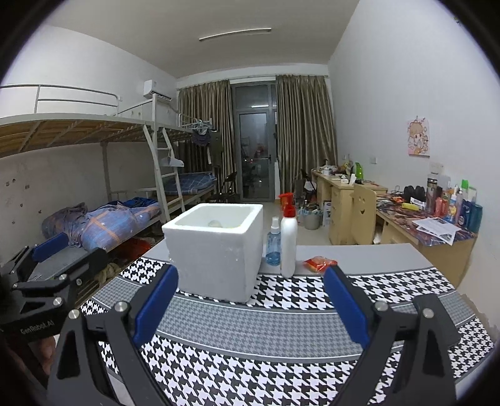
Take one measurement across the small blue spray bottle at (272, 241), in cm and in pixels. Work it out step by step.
Real size ~ 13.3 cm
Endpoints: (272, 266), (274, 216)
Size in the image = sqrt((274 - 272)**2 + (266 - 216)**2) = 50 px
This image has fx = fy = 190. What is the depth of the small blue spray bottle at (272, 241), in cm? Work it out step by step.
Depth = focal length * real size / size in the image = 190 * 13.3 / 50 = 50.5 cm
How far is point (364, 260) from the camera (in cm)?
46.3
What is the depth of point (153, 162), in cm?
309.5
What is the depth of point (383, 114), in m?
1.452
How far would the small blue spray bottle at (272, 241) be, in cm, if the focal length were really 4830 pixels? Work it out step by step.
Depth = focal length * real size / size in the image = 4830 * 13.3 / 50 = 1284.8 cm
